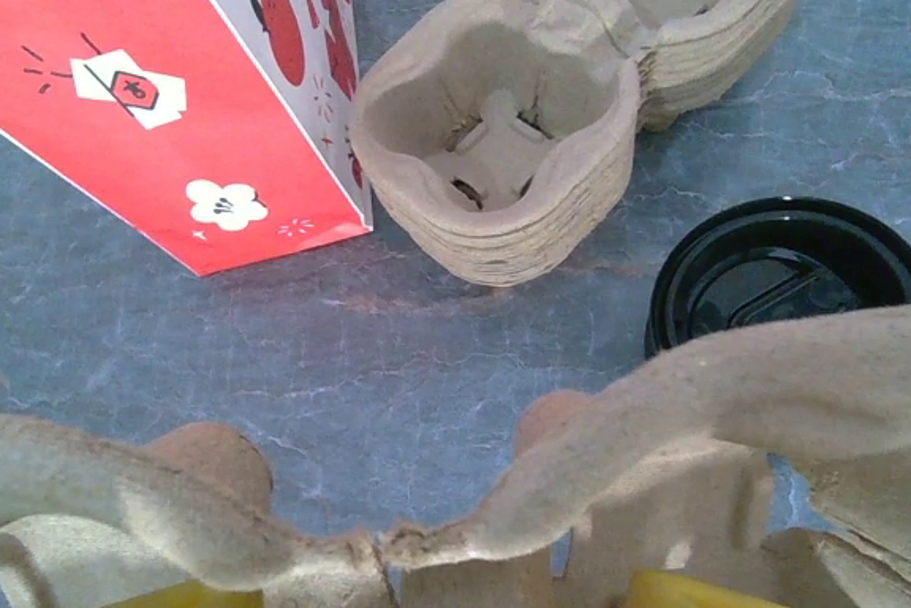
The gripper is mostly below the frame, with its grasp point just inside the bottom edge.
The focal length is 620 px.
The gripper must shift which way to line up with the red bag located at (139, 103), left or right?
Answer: left
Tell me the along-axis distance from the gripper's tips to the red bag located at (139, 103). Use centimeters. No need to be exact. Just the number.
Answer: 18
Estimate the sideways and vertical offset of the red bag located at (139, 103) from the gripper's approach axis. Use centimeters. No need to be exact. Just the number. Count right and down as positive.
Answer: -11, -6
